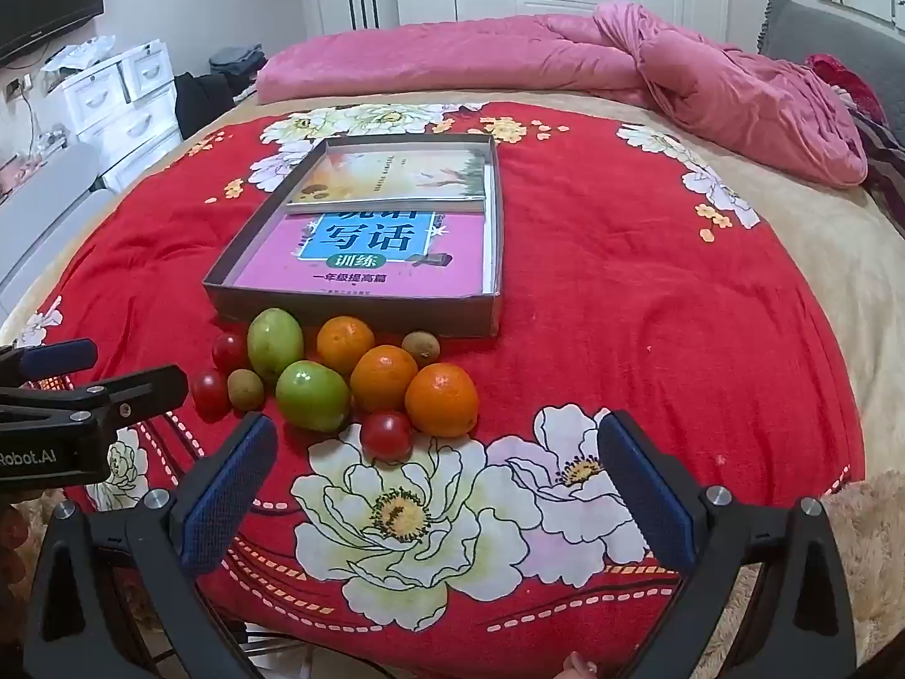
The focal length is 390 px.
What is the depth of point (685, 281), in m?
0.273
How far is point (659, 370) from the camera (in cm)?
21.8
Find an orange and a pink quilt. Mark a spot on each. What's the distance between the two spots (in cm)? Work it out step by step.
Orange: at (442, 400), depth: about 19.6 cm
Pink quilt: at (724, 91), depth: about 44.6 cm
Difference in the image plane: about 63.4 cm
Depth difference = 44.6 - 19.6 = 25.0 cm
Distance = sqrt(difference in the image plane^2 + depth difference^2) = sqrt(63.4^2 + 25.0^2) = 68.2 cm
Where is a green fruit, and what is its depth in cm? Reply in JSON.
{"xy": [313, 394], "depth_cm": 19.2}
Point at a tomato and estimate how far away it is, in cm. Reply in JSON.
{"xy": [386, 434], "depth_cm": 19.6}
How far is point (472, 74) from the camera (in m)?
0.703
